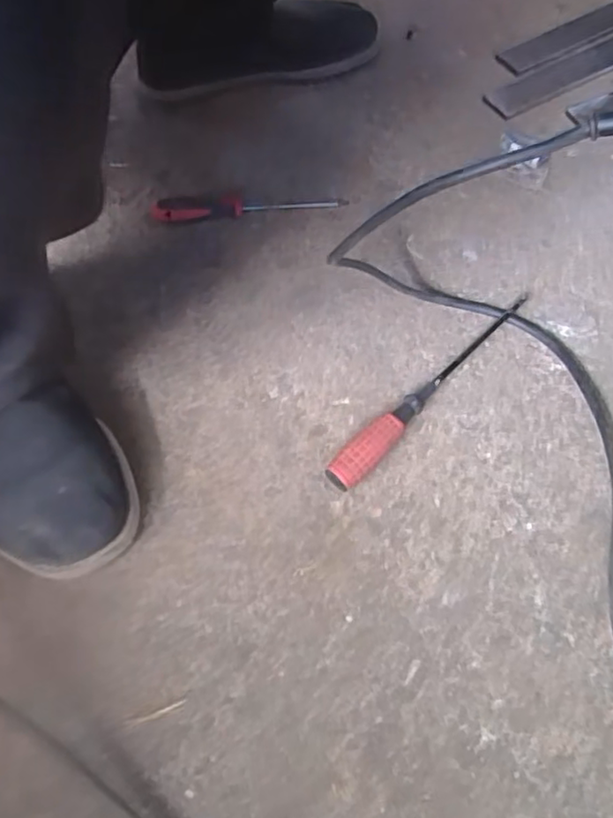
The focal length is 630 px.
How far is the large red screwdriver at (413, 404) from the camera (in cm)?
48.3
